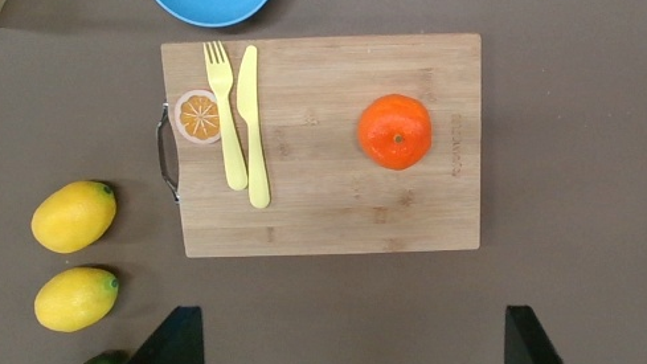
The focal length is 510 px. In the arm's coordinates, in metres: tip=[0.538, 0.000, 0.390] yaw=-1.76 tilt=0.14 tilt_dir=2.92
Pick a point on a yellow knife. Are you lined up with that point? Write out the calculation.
Yellow knife: pixel (246, 81)
Going straight down, the gripper lands at: (378, 106)
Error right in the image ≈ -0.137 m
Error up in the image ≈ 0.022 m
Image right, in the arm's axes = (cos(yaw), sin(yaw)) = (cos(-1.76), sin(-1.76)) = (-0.188, -0.982)
Image up, in the arm's axes = (-sin(yaw), cos(yaw)) = (0.982, -0.188)
Move = error right × image right + error up × image up = -0.137 × (-0.188, -0.982) + 0.022 × (0.982, -0.188) = (0.047, 0.130) m
New position = tip + move = (0.538, 0.000) + (0.047, 0.130) = (0.585, 0.130) m
Length of the move = √(0.047² + 0.130²) = 0.138 m
Lined up (within 0.02 m)? 0.138 ≥ 0.02, so no
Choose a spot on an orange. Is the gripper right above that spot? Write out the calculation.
Orange: pixel (393, 127)
Going straight down, the gripper lands at: (378, 106)
Error right in the image ≈ 0.015 m
Error up in the image ≈ -0.018 m
Image right, in the arm's axes = (cos(yaw), sin(yaw)) = (cos(-1.76), sin(-1.76)) = (-0.188, -0.982)
Image up, in the arm's axes = (-sin(yaw), cos(yaw)) = (0.982, -0.188)
Move = error right × image right + error up × image up = 0.015 × (-0.188, -0.982) + (-0.018) × (0.982, -0.188) = (-0.020, -0.011) m
New position = tip + move = (0.538, 0.000) + (-0.020, -0.011) = (0.518, -0.011) m
Length of the move = √((-0.020)² + (-0.011)²) = 0.023 m
Lined up (within 0.02 m)? 0.023 ≥ 0.02, so no
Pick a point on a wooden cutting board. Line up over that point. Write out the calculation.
Wooden cutting board: pixel (338, 204)
Going straight down, the gripper lands at: (378, 106)
Error right in the image ≈ -0.048 m
Error up in the image ≈ -0.116 m
Image right, in the arm's axes = (cos(yaw), sin(yaw)) = (cos(-1.76), sin(-1.76)) = (-0.188, -0.982)
Image up, in the arm's axes = (-sin(yaw), cos(yaw)) = (0.982, -0.188)
Move = error right × image right + error up × image up = -0.048 × (-0.188, -0.982) + (-0.116) × (0.982, -0.188) = (-0.105, 0.069) m
New position = tip + move = (0.538, 0.000) + (-0.105, 0.069) = (0.433, 0.069) m
Length of the move = √((-0.105)² + 0.069²) = 0.126 m
Lined up before moving (within 0.02 m)? 0.126 ≥ 0.02, so no
